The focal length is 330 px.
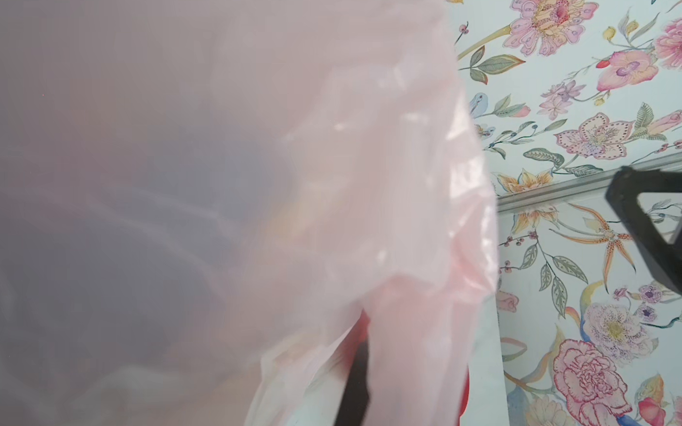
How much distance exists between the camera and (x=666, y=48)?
48.5cm

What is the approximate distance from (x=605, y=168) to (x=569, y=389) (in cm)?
49.5

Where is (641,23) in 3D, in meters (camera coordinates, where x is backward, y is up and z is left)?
(-0.460, 0.293, -0.498)

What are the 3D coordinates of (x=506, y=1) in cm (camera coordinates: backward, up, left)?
(-47.4, 32.2, -26.8)

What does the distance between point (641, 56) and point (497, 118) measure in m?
0.27

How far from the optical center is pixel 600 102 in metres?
0.60

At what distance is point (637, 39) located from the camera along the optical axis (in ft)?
1.58

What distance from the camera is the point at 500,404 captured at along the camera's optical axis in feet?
2.21

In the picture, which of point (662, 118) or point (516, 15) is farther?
point (662, 118)

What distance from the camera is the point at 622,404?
24.79 inches

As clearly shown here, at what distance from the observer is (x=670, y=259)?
0.484ft

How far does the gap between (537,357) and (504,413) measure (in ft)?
0.52

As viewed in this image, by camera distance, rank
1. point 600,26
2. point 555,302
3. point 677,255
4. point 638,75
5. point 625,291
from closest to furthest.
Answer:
point 677,255 < point 600,26 < point 638,75 < point 625,291 < point 555,302

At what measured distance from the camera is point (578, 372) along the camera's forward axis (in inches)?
27.32

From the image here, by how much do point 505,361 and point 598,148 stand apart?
20.96 inches

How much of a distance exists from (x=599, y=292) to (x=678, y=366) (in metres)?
0.17

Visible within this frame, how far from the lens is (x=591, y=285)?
72.4 cm

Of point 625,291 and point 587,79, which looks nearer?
point 587,79

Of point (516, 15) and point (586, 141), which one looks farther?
point (586, 141)

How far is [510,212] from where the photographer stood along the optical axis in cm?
91.5

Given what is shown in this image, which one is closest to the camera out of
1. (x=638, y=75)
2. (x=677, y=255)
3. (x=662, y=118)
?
(x=677, y=255)

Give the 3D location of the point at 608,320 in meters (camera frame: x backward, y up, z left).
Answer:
(-0.684, -0.221, -0.591)

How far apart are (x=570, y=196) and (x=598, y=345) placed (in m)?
0.34
